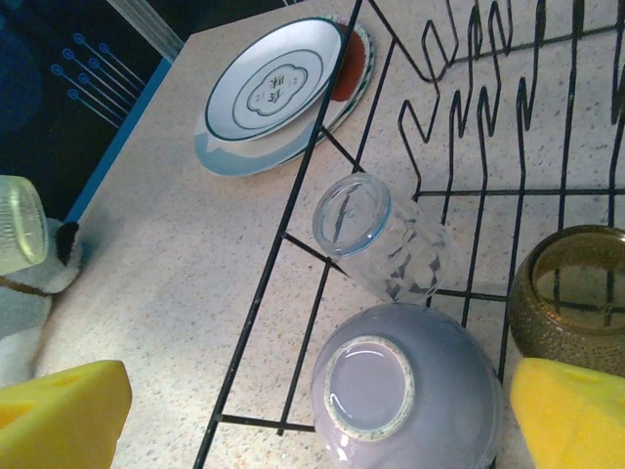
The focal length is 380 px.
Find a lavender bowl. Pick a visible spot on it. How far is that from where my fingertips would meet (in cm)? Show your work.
Where the fingertips would meet: at (319, 380), depth ≈ 9.3 cm
Lavender bowl: at (406, 393), depth ≈ 18.4 cm
Forward = object depth - fingertip depth = 18.4 - 9.3 = 9.1 cm
Right of the fingertips ≈ 4.4 cm
Down from the fingertips ≈ 4.0 cm
Total distance = √(forward² + right² + down²) = √(9.1² + 4.4² + 4.0²) = 10.9 cm
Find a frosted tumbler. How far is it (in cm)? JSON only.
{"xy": [376, 234], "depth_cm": 22.0}
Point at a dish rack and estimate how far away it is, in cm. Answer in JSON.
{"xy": [489, 34], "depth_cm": 37.3}
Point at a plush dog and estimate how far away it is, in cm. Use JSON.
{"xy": [26, 290], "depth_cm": 50.8}
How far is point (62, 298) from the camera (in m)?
0.564
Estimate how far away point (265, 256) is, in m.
0.397
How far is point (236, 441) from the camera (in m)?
0.320
